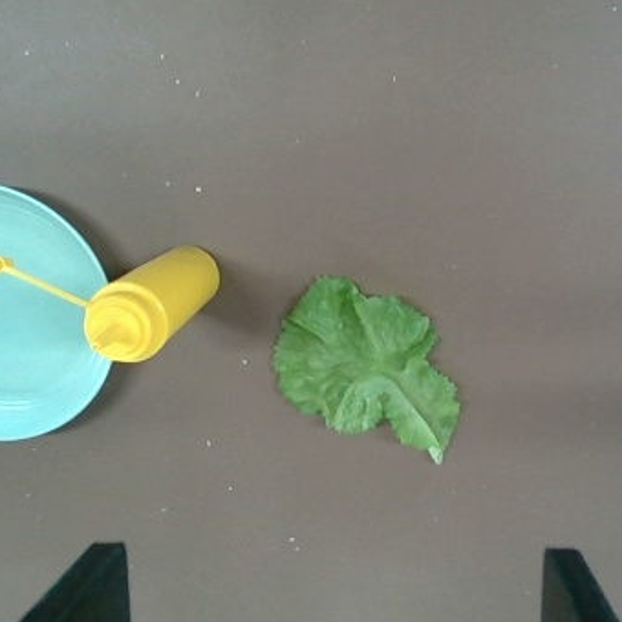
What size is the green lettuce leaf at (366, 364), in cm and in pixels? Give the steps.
Actual span ≈ 14.6 cm
Edge pixels: (280, 331), (455, 399)
Apparent span = sqrt((455 - 280)^2 + (399 - 331)^2) = 188 px
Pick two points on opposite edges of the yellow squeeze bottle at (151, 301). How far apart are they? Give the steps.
Actual span ≈ 4.4 cm
Edge pixels: (125, 275), (178, 328)
Apparent span = sqrt((178 - 125)^2 + (328 - 275)^2) = 75 px
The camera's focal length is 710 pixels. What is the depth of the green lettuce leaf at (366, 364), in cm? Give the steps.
Depth = focal length * actual span / apparent span = 710 * 14.6 / 188 = 55.1 cm
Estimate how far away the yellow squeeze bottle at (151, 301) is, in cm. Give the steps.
Depth = focal length * actual span / apparent span = 710 * 4.4 / 75 = 41.7 cm
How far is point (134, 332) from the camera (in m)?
0.392
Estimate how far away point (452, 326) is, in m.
0.545
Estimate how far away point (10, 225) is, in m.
0.522
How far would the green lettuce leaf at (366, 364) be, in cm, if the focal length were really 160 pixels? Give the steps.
Depth = focal length * actual span / apparent span = 160 * 14.6 / 188 = 12.4 cm
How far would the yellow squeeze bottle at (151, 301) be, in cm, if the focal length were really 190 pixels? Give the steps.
Depth = focal length * actual span / apparent span = 190 * 4.4 / 75 = 11.1 cm
